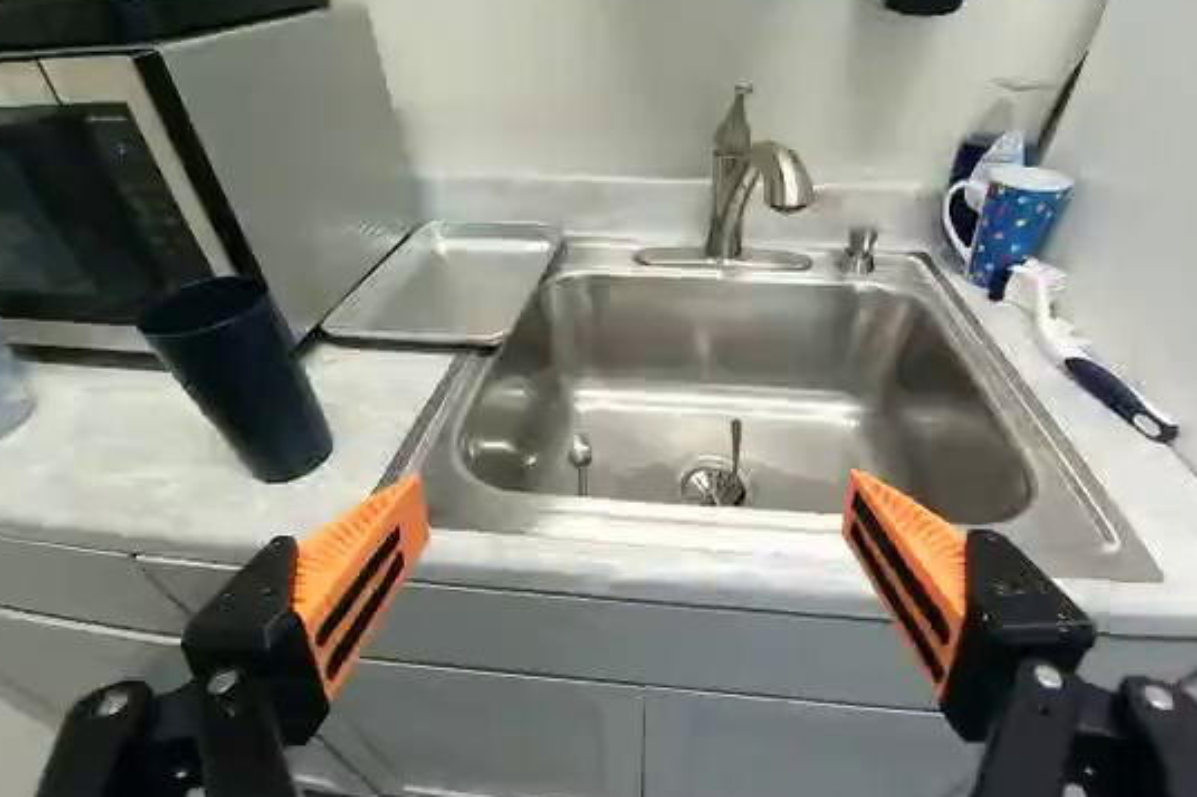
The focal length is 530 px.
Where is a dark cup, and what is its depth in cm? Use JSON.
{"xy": [219, 338], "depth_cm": 38.0}
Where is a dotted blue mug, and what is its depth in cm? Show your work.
Position in the image: (1023, 199)
Edge pixels: (991, 169), (1032, 255)
Size in the image = sqrt((1032 - 991)^2 + (255 - 169)^2) = 95 px
True size: about 12.6 cm
Depth = focal length * true size / size in the image = 530 * 12.6 / 95 = 70.3 cm
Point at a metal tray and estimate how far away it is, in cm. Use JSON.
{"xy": [454, 289], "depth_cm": 74.3}
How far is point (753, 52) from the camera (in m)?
0.735
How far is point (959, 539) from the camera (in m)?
0.138
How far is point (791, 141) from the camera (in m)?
0.801
